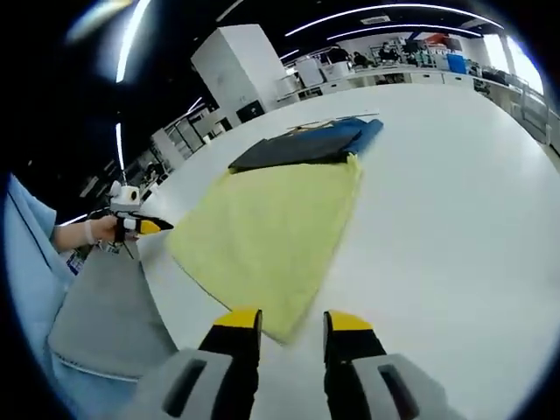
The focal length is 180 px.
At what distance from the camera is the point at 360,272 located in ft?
0.446

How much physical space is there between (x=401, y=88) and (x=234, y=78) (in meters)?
2.734

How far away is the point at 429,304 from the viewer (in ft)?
0.301

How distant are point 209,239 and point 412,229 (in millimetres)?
263

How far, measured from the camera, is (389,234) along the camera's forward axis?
0.146m

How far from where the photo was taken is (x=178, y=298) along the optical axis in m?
0.204

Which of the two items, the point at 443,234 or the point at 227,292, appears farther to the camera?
the point at 227,292

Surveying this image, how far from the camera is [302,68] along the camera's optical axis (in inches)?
68.91

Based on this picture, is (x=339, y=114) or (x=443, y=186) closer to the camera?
(x=443, y=186)

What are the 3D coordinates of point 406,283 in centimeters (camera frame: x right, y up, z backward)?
(8.6, -4.5, -11.1)

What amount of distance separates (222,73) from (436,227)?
3414mm

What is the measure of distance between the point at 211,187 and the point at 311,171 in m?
0.279

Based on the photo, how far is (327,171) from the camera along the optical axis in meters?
0.249

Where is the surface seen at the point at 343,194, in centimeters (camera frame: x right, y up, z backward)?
(6.2, 3.2, -20.1)

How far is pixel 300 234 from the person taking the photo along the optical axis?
189 mm

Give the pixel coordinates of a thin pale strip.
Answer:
(309, 128)

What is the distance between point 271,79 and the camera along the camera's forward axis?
2.279 meters

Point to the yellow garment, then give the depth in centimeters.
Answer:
[276,219], 22.3 centimeters

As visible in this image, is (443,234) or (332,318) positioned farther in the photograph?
(443,234)
